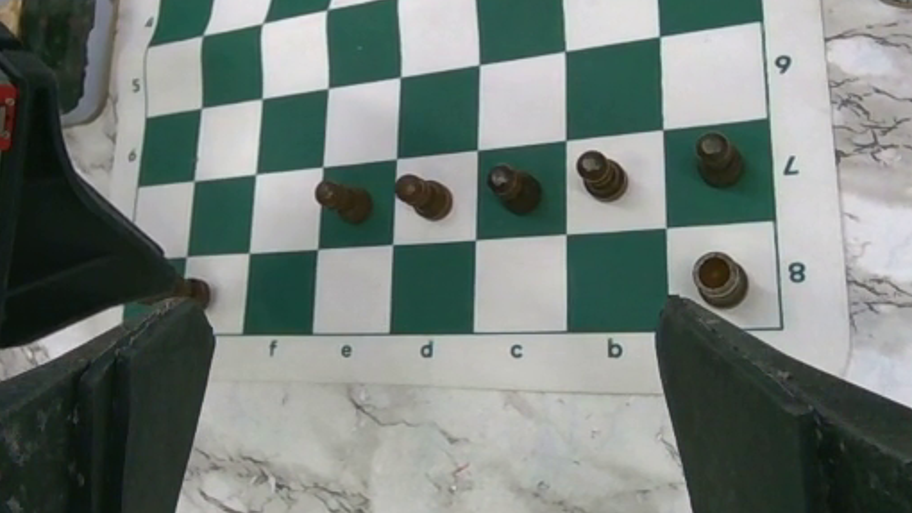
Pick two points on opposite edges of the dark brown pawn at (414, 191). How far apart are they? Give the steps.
True span ≈ 2.4 cm
Edge pixels: (396, 182), (449, 209)
Span in pixels = √((449 − 396)² + (209 − 182)²) = 59 px
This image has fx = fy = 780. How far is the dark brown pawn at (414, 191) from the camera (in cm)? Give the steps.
Depth = focal length × true span ÷ span in pixels = 780 × 2.4 ÷ 59 = 31.7 cm
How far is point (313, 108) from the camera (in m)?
0.355
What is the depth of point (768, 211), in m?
0.266
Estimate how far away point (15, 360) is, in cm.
40.4
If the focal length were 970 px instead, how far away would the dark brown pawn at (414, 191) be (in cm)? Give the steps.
Depth = focal length × true span ÷ span in pixels = 970 × 2.4 ÷ 59 = 39.5 cm
